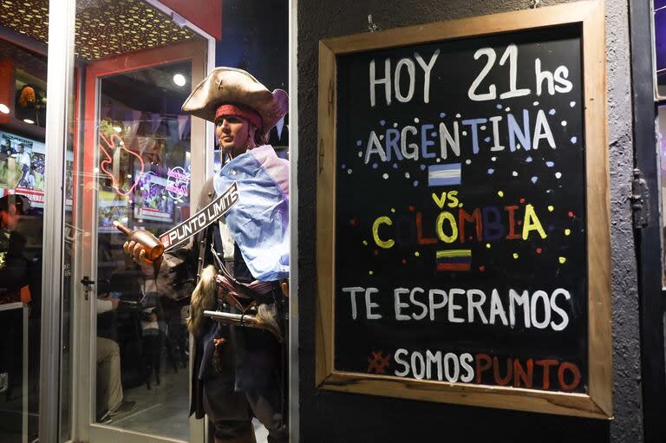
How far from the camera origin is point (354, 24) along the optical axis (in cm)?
148

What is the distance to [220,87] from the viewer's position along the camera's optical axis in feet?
5.62

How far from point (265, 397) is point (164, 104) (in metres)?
1.34

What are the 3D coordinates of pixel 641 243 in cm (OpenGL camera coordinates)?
(88, -6, -121)

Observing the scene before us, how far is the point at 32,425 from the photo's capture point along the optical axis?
2.62m

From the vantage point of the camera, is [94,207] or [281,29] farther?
[94,207]

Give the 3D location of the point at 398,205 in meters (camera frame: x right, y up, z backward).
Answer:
(0.22, 0.05, -1.40)

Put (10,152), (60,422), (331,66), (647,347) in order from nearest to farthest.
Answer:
(647,347), (331,66), (60,422), (10,152)

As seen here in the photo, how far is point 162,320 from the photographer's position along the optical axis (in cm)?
201

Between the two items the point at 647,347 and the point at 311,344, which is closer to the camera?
the point at 647,347

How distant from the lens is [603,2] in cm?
123

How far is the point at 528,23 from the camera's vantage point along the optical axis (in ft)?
4.18

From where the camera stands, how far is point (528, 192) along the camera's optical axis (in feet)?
4.19

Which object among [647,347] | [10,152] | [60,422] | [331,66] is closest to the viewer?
[647,347]

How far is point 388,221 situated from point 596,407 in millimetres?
793

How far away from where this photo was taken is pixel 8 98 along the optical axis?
2.94 m

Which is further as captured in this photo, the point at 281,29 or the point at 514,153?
the point at 281,29

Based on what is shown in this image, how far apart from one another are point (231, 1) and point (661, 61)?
1530 millimetres

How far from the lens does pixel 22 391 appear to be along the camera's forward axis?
2656mm

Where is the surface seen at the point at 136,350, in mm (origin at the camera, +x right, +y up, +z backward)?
(-982, -646, -2119)

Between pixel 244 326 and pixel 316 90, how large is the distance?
0.92 meters

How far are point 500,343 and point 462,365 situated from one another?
13 centimetres

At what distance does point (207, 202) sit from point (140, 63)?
2.82 feet
